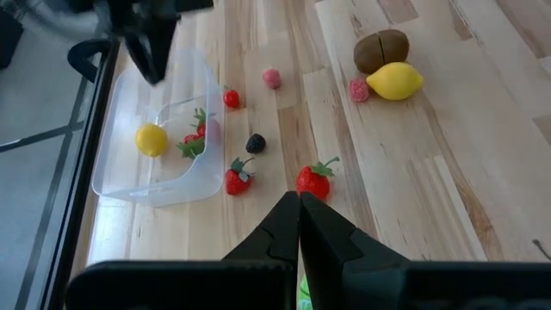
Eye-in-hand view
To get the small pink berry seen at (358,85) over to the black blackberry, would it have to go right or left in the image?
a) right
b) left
b
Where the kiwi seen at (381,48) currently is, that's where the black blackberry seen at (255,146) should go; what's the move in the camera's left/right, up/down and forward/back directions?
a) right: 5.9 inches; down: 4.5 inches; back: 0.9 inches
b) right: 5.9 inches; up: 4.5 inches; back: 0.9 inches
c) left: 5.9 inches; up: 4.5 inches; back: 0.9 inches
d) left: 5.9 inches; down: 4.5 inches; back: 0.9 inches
b
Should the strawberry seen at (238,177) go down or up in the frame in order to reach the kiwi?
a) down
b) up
b
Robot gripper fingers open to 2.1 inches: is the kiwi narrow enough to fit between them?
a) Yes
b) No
a
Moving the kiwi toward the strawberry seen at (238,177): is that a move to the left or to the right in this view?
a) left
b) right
a
